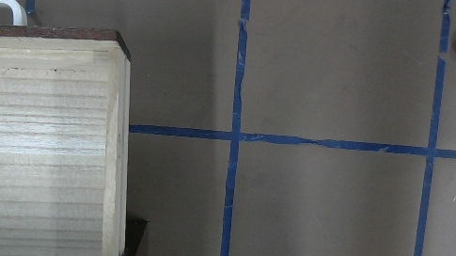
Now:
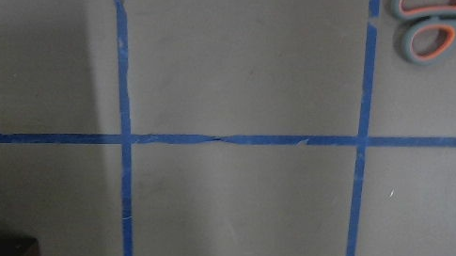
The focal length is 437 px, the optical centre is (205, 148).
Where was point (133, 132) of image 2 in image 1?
[241, 130]
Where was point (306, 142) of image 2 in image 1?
[386, 150]
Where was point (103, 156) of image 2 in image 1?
[214, 150]
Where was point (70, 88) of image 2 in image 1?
[193, 90]
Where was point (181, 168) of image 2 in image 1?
[280, 165]
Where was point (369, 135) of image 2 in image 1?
[437, 147]
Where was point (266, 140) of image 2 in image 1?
[353, 146]
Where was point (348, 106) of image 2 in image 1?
[421, 122]
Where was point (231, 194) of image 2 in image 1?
[320, 191]
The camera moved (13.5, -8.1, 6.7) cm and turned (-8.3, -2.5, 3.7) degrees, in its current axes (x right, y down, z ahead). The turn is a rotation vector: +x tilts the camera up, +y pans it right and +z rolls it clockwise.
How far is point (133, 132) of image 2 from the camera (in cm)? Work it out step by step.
In image 1: (241, 130)
Lens distortion: small
With the camera's turn undone = (241, 130) rotated by (8.3, 2.5, -3.7) degrees = (258, 63)
Parallax in x = 258 - 133 = 125 px
Pixels from centre = 258 - 205 = 53 px
Depth = (focal length * move right - pixels from centre * move ahead) / parallax = (437 * 13.5 - 53 * 6.7) / 125 = (5899.5 - 355.1) / 125 = 5544.4 / 125 = 44.4 cm
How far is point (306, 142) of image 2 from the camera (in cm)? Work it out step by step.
In image 1: (386, 150)
Lens distortion: small
With the camera's turn undone = (386, 150) rotated by (8.3, 2.5, -3.7) degrees = (409, 73)
Parallax in x = 409 - 306 = 103 px
Pixels from centre = 409 - 205 = 204 px
Depth = (focal length * move right - pixels from centre * move ahead) / parallax = (437 * 13.5 - 204 * 6.7) / 103 = (5899.5 - 1366.8) / 103 = 4532.7 / 103 = 44.0 cm
